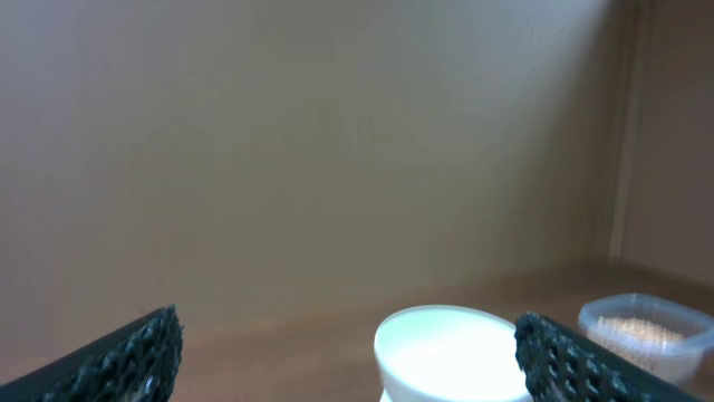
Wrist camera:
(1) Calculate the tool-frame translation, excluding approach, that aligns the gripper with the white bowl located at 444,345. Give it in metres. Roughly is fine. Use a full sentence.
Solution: To center the white bowl located at 444,345 on the tool axis, the gripper moves 0.11 metres right and 0.28 metres down.
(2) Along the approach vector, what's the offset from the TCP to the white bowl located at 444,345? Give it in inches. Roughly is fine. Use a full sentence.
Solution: To be level with the white bowl located at 444,345, the gripper must still advance 10 inches.
